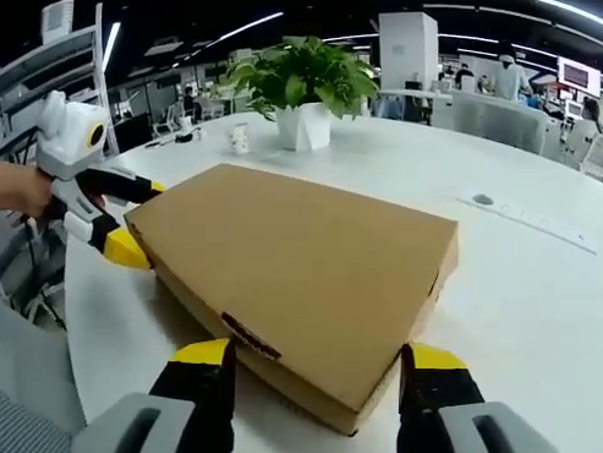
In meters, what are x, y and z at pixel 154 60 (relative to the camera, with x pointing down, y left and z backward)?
(-4.166, 3.802, -4.776)

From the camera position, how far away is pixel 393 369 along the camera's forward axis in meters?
0.09

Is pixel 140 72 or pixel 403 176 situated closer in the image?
pixel 403 176

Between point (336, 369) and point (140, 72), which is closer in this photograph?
point (336, 369)

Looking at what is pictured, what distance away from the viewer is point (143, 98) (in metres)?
5.14

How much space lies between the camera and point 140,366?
0.589ft

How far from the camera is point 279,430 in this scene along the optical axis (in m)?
0.14

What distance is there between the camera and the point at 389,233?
156 mm

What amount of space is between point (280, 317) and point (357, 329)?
3.6 cm

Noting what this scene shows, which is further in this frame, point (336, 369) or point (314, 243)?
point (314, 243)

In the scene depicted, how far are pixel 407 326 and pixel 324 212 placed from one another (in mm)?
107

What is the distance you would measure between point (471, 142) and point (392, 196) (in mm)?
553

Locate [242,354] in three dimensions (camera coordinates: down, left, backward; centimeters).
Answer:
(6.9, 3.2, -12.5)

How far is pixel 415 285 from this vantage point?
118mm

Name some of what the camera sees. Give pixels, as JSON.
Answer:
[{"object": "flush cable strip", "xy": [530, 224]}]

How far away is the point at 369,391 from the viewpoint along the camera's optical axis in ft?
0.26

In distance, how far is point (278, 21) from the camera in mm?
4576

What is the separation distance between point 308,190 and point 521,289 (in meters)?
0.26
